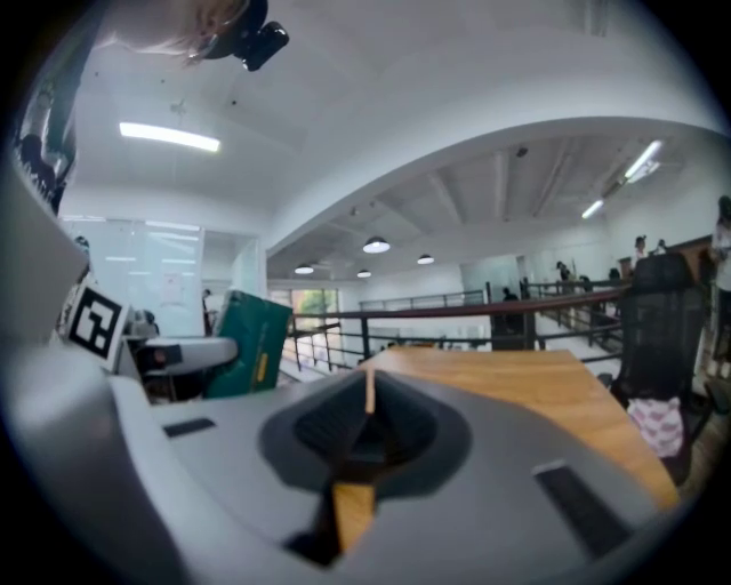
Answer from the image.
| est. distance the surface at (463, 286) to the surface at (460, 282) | 0.2 meters |
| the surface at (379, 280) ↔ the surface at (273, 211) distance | 5.6 meters |
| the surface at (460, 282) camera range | 6.0 meters |
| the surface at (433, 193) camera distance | 4.0 meters |
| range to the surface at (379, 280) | 7.8 meters |
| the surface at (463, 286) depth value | 6.0 meters |
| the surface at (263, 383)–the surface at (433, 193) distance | 4.9 meters |
